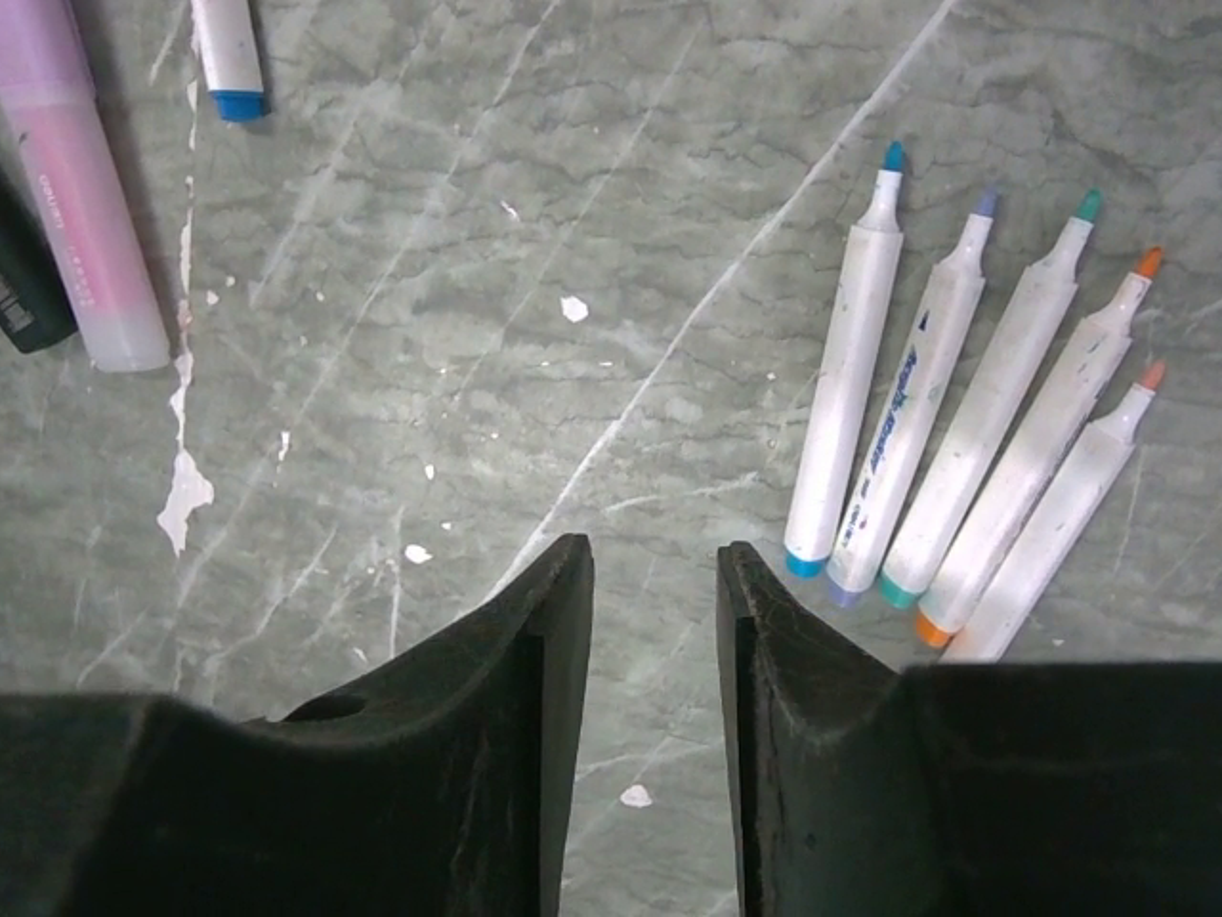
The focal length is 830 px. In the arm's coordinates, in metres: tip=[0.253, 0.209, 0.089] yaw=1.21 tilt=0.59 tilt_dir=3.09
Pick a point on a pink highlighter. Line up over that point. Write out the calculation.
Pink highlighter: at (62, 151)
Spot straight below the gripper: (727, 432)
Error right in the picture ≈ -0.176 m
Error up in the picture ≈ 0.073 m
Picture right, in the arm's axes = (cos(yaw), sin(yaw)) = (cos(1.21), sin(1.21)) = (0.353, 0.936)
Picture up, in the arm's axes = (-sin(yaw), cos(yaw)) = (-0.936, 0.353)
Move = error right * picture right + error up * picture up = -0.176 * (0.353, 0.936) + 0.073 * (-0.936, 0.353) = (-0.130, -0.139) m
Target = tip + move = (0.253, 0.209) + (-0.130, -0.139) = (0.123, 0.070) m
Distance to move = sqrt((-0.130)^2 + (-0.139)^2) = 0.190 m
Already lined up (within 0.02 m)? 0.190 >= 0.02, so no
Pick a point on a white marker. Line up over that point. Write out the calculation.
White marker: at (1045, 287)
Spot straight below the gripper: (727, 432)
Error right in the picture ≈ 0.075 m
Error up in the picture ≈ 0.042 m
Picture right, in the arm's axes = (cos(yaw), sin(yaw)) = (cos(1.21), sin(1.21)) = (0.353, 0.936)
Picture up, in the arm's axes = (-sin(yaw), cos(yaw)) = (-0.936, 0.353)
Move = error right * picture right + error up * picture up = 0.075 * (0.353, 0.936) + 0.042 * (-0.936, 0.353) = (-0.013, 0.085) m
Target = tip + move = (0.253, 0.209) + (-0.013, 0.085) = (0.240, 0.294) m
Distance to move = sqrt((-0.013)^2 + 0.085^2) = 0.086 m
Already lined up (within 0.02 m)? 0.086 >= 0.02, so no
